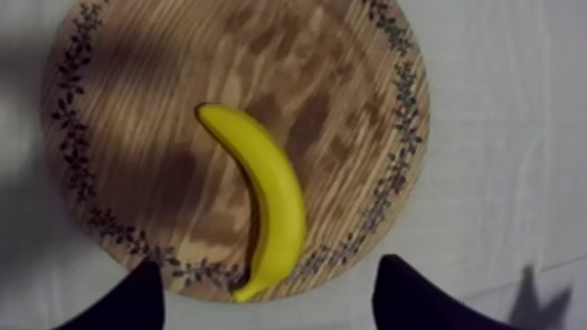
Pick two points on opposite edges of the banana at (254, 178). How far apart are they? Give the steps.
True size ≈ 14.3 cm
Edge pixels: (241, 112), (275, 284)
Size in the image = sqrt((275 - 241)^2 + (284 - 112)^2) = 175 px
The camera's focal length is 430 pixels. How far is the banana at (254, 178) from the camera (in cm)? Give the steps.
Depth = focal length * true size / size in the image = 430 * 14.3 / 175 = 35.1 cm
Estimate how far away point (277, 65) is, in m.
0.37
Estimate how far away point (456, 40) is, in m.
0.40
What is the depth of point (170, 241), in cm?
35.3
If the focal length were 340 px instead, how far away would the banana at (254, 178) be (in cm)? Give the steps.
Depth = focal length * true size / size in the image = 340 * 14.3 / 175 = 27.8 cm
